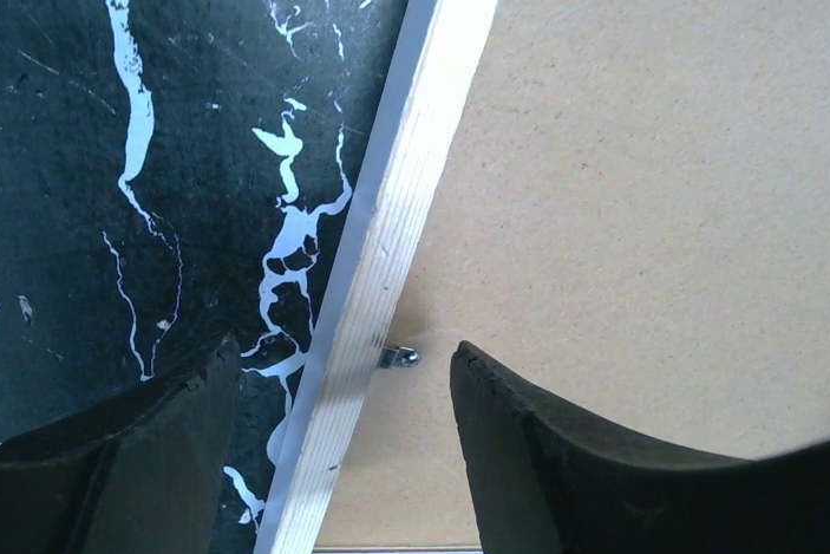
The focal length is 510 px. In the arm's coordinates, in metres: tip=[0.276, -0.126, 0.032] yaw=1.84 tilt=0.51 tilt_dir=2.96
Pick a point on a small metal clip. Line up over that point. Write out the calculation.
Small metal clip: at (400, 357)
Spot straight below the gripper: (341, 342)
Error right in the picture ≈ 0.020 m
Error up in the picture ≈ -0.010 m
Picture right, in the arm's axes = (cos(yaw), sin(yaw)) = (cos(1.84), sin(1.84)) = (-0.266, 0.964)
Picture up, in the arm's axes = (-sin(yaw), cos(yaw)) = (-0.964, -0.266)
Move = error right · picture right + error up · picture up = 0.020 · (-0.266, 0.964) + (-0.010) · (-0.964, -0.266) = (0.004, 0.022) m
Goal = tip + move = (0.276, -0.126) + (0.004, 0.022) = (0.280, -0.104) m
Distance to move = √(0.004² + 0.022²) = 0.022 m
Lined up to begin with (within 0.02 m)? 0.022 ≥ 0.02, so no
